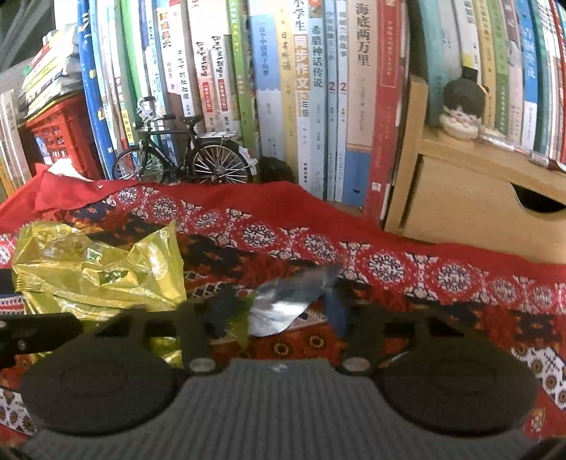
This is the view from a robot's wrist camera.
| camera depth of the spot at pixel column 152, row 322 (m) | 0.070 |
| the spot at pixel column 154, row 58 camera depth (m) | 0.208 |
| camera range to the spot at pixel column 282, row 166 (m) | 0.259 |
